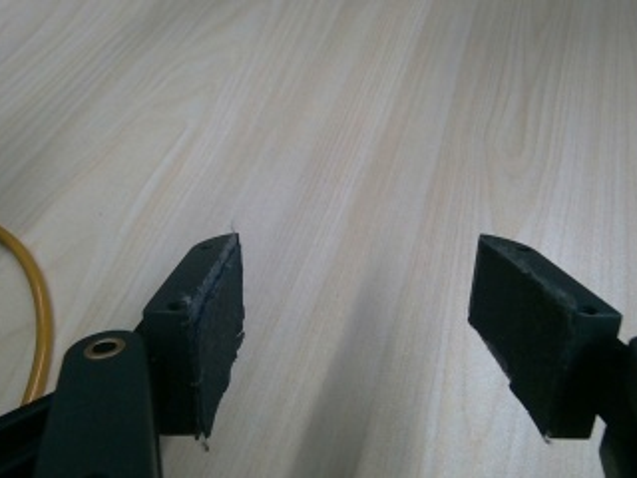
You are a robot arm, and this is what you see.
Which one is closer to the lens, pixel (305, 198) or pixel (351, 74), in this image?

pixel (305, 198)

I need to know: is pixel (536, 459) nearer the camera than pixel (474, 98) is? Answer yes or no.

yes

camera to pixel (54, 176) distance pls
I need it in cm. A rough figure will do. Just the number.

20

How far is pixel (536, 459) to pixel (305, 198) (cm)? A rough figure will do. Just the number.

13

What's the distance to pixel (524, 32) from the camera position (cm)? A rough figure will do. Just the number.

26

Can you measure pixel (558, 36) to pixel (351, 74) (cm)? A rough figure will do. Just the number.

13

